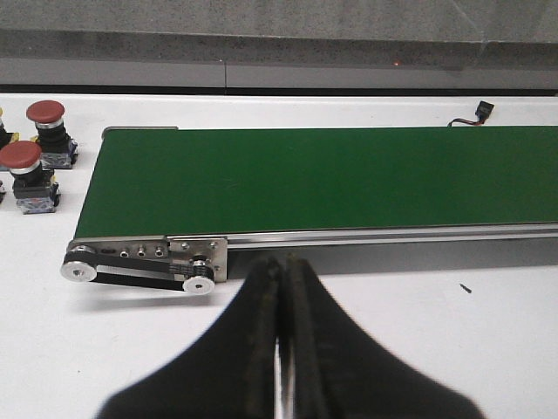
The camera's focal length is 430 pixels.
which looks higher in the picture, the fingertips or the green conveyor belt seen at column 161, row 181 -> The green conveyor belt seen at column 161, row 181.
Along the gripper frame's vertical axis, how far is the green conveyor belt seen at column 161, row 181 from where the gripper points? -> Down 6.5 cm.
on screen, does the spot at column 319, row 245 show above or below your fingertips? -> Above.
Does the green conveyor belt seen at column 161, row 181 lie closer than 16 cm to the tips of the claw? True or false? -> False.
